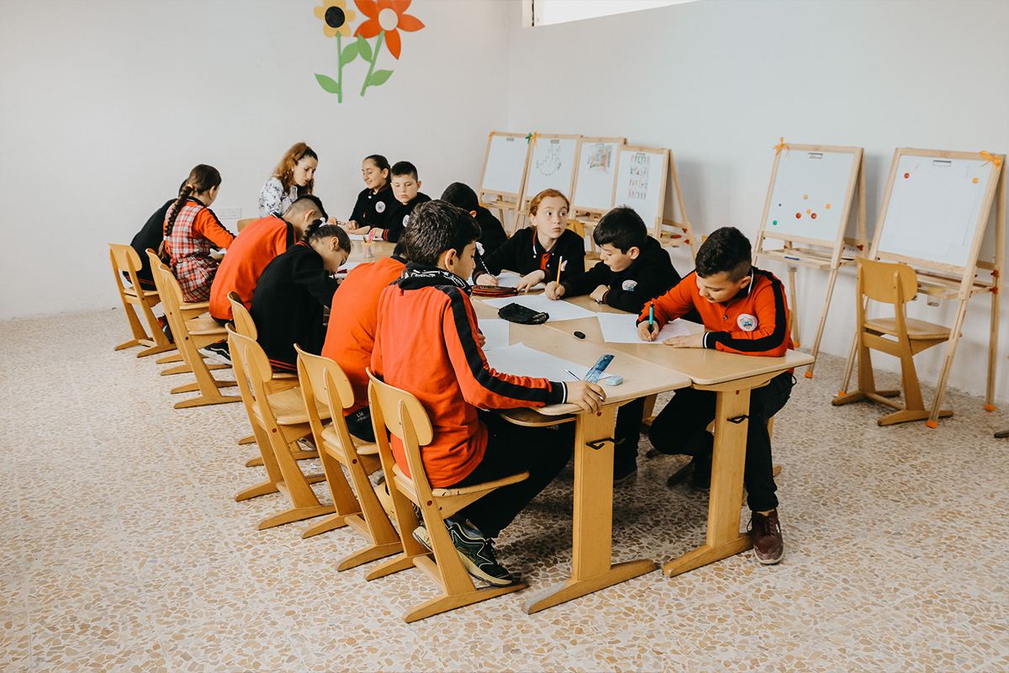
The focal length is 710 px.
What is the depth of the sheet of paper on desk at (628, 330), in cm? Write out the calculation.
Opposite edges: (600, 327), (689, 332)
True size ≈ 34.9 cm
Apparent size = sqrt((689 - 600)^2 + (332 - 327)^2) = 89 px
Distance = focal length * true size / apparent size = 710 * 34.9 / 89 = 278.4 cm
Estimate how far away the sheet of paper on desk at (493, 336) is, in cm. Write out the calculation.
Opposite edges: (493, 318), (493, 349)
True size ≈ 11.6 cm
Apparent size = 349 - 318 = 31 px
Distance = focal length * true size / apparent size = 710 * 11.6 / 31 = 265.7 cm
